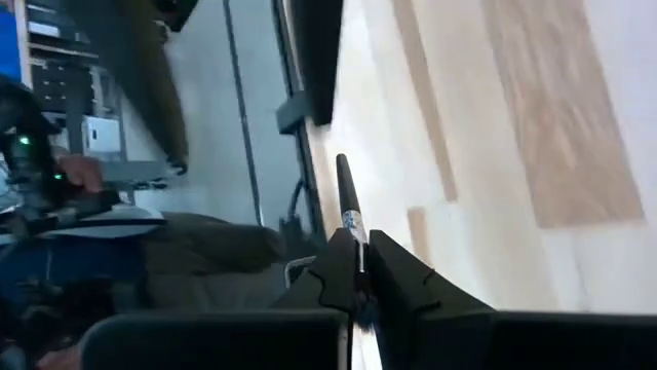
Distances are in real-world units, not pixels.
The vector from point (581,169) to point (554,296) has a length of 7.3 centimetres.
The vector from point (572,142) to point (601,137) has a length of 1.2 centimetres.
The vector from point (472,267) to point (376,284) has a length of 16.5 centimetres.
